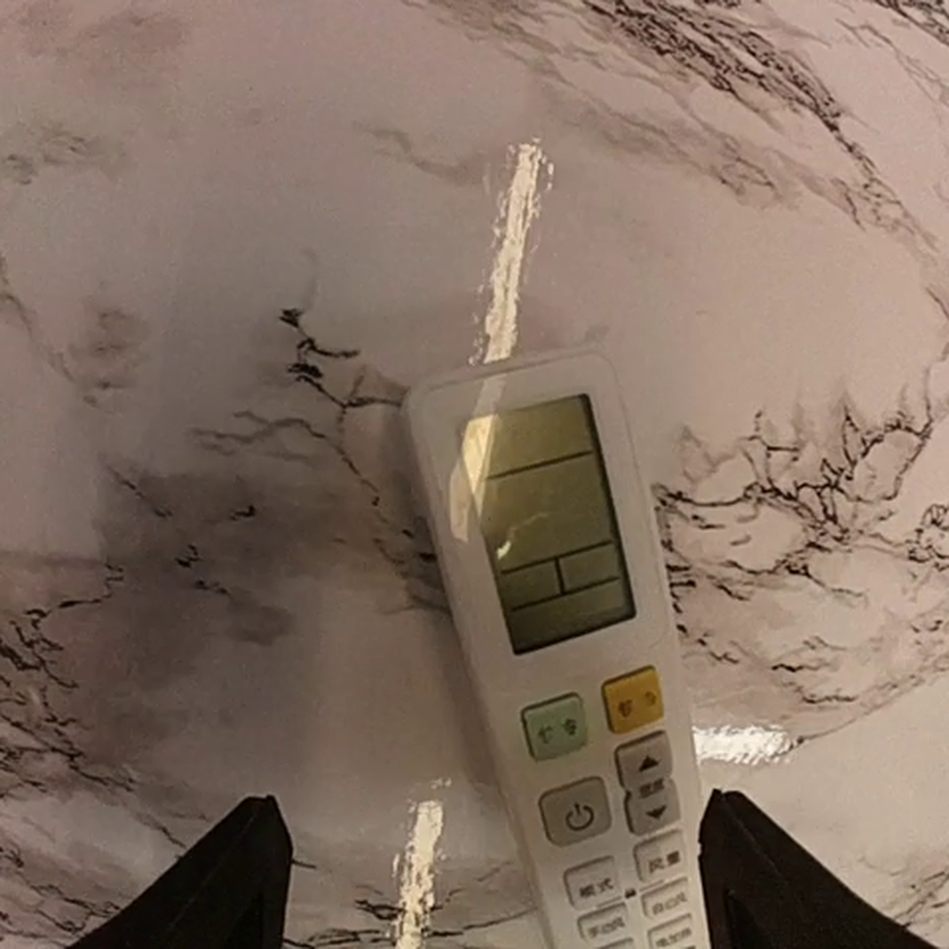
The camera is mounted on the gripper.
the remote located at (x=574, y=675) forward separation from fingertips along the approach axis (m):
0.030
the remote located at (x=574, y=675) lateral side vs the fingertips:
right
